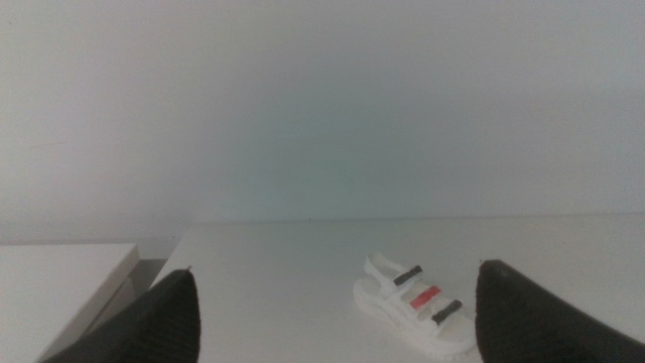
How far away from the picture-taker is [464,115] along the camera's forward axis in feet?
2.03

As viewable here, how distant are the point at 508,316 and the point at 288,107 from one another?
537 mm

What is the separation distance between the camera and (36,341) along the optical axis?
1.423 ft

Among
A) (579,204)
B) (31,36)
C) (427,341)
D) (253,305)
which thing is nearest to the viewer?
(427,341)

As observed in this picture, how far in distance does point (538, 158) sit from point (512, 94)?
0.10 meters

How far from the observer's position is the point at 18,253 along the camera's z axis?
0.61 meters

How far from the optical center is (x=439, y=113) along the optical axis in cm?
61.8

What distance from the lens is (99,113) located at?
0.62 m

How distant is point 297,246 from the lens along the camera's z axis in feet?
1.98

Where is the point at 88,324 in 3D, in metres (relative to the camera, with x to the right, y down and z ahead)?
(-0.253, 0.148, 0.484)

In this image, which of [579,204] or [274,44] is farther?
[579,204]

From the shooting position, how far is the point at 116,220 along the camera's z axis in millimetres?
679

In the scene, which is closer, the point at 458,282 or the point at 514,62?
the point at 458,282

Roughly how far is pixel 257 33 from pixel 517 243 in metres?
0.42

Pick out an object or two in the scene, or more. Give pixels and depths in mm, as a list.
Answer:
- shoe (415, 317): 397 mm

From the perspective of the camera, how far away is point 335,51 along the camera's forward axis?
58.4cm

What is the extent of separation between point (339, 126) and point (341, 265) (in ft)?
0.63

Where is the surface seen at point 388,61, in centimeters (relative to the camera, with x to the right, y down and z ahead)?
(7.9, -15.9, 58.9)
